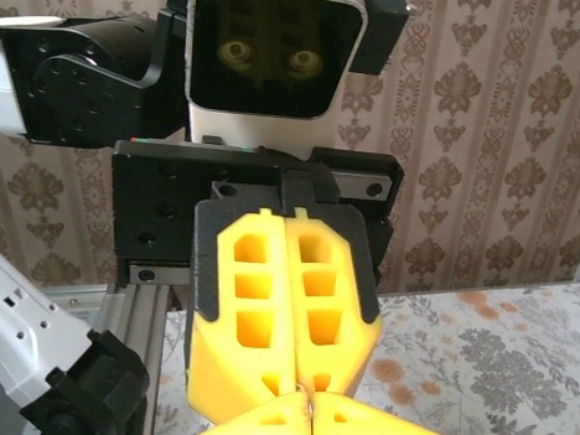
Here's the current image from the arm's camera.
[request] What's the distance from my viewpoint to the surface at (418, 358)?
[reply] 60.1 cm
[request] Where along the depth axis is the surface at (507, 153), counting from the camera?
[reply] 71.7 cm
[request] Give the depth of the surface at (148, 275) relative to the camera.
[reply] 18.3 cm
